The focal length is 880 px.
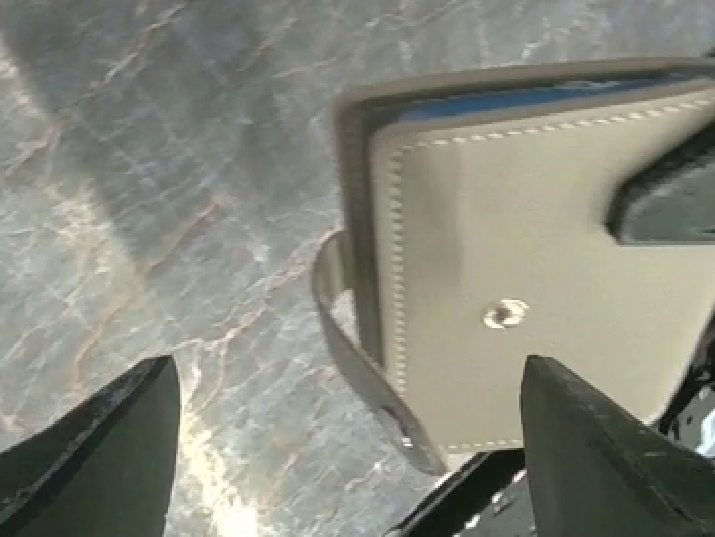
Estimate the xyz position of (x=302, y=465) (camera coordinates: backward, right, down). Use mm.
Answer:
(-307, -19, 69)

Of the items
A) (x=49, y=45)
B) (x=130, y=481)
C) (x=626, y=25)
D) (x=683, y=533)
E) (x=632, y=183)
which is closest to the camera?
(x=683, y=533)

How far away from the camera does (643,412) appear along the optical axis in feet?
0.678

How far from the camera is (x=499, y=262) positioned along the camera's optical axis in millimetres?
166

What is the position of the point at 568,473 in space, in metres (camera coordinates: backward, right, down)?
(-0.116, 0.028, 0.027)

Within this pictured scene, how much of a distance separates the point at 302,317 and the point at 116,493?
177 mm

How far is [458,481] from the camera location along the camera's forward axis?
38.2cm

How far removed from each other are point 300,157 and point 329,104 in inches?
0.69

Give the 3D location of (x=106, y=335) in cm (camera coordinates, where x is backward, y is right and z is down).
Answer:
(-23.6, -6.7, 1.8)

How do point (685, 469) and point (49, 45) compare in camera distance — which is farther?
point (49, 45)

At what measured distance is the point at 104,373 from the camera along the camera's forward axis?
0.241 metres

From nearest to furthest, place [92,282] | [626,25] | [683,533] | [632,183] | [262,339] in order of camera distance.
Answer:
1. [683,533]
2. [632,183]
3. [92,282]
4. [262,339]
5. [626,25]

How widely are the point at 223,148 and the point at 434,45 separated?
3.20 inches

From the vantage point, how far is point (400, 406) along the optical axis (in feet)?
0.588

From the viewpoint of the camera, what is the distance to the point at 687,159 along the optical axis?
15.0cm

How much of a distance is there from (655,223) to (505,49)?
0.512 feet

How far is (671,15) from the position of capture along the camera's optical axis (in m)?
0.361

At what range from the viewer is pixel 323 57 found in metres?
0.251

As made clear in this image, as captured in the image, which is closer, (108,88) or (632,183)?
(632,183)

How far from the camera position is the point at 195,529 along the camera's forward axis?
0.931ft

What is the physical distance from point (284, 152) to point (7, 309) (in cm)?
8.7

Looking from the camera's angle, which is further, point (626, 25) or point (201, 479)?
point (626, 25)

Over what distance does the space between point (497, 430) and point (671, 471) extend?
111 mm
